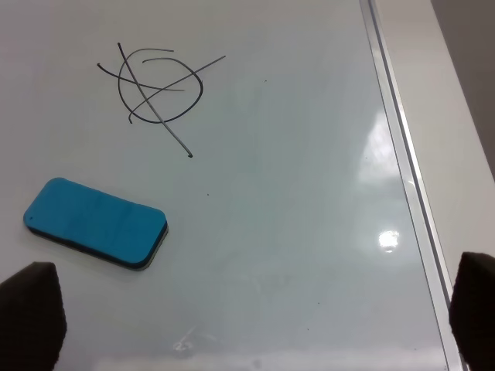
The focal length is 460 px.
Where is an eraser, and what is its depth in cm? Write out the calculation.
Pixel: (97, 222)
Edges: (34, 200), (160, 245)
Size in pixels = sqrt((160 - 34)**2 + (245 - 200)**2) = 134 px
True size ~ 10.9 cm
Depth = focal length * true size / size in pixels = 460 * 10.9 / 134 = 37.4 cm
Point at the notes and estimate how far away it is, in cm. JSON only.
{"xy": [158, 96], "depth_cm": 48.2}
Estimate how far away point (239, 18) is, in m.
0.553
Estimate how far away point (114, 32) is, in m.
0.529
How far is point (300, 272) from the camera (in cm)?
38.8
